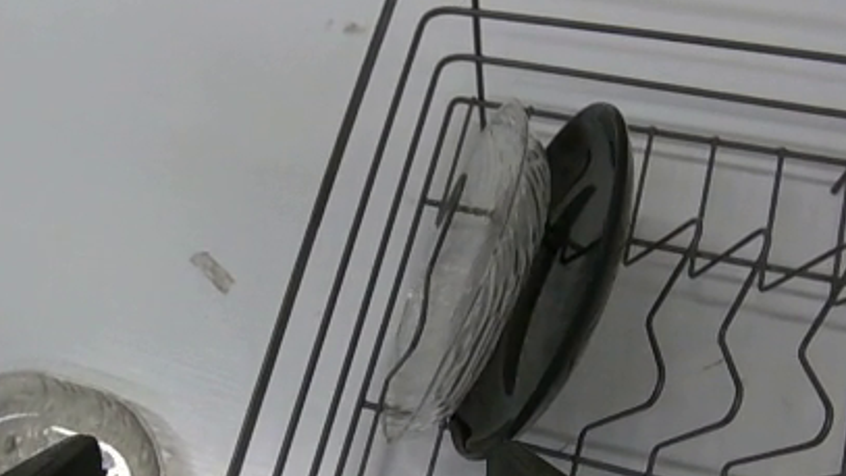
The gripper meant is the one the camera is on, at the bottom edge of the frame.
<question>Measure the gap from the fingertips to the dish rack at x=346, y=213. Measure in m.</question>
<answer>0.306 metres</answer>
